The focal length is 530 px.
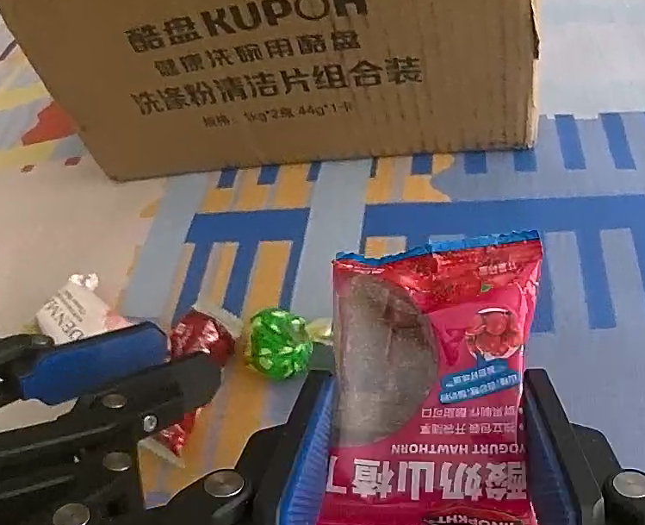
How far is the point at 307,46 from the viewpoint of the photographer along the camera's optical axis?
0.634 feet

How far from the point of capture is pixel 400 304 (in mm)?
125

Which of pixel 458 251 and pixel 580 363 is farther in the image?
pixel 580 363

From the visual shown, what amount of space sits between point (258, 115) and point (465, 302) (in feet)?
0.484

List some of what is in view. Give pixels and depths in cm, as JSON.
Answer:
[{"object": "pink yogurt hawthorn packet", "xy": [431, 397], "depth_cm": 11.0}]

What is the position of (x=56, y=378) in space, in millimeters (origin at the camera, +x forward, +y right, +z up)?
(157, -89, -38)

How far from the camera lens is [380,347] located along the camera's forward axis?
0.121 meters

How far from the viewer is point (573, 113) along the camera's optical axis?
0.758ft

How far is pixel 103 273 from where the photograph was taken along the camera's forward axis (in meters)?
0.255

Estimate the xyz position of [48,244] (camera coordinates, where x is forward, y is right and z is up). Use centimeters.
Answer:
(28.3, -16.3, 0.9)

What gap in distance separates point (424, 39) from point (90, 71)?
15.0 cm

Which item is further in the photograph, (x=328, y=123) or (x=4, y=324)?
(x=4, y=324)

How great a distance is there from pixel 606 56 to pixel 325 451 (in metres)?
0.261

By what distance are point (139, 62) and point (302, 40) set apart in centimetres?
7.5

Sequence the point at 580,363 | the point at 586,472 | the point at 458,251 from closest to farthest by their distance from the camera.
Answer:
1. the point at 586,472
2. the point at 458,251
3. the point at 580,363

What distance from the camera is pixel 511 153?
22.7 centimetres

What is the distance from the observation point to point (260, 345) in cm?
18.4

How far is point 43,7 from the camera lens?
0.617 ft
